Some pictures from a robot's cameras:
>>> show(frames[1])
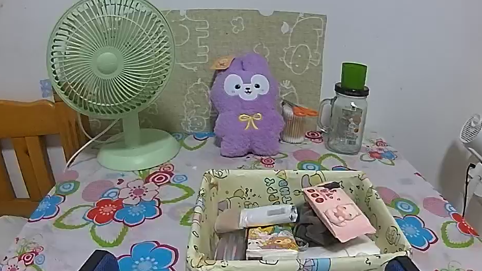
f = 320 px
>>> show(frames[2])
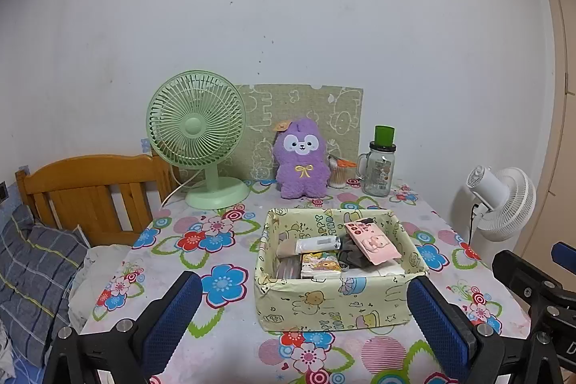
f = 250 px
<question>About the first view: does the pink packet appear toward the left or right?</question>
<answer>right</answer>
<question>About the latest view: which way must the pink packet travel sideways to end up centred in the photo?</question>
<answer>left</answer>
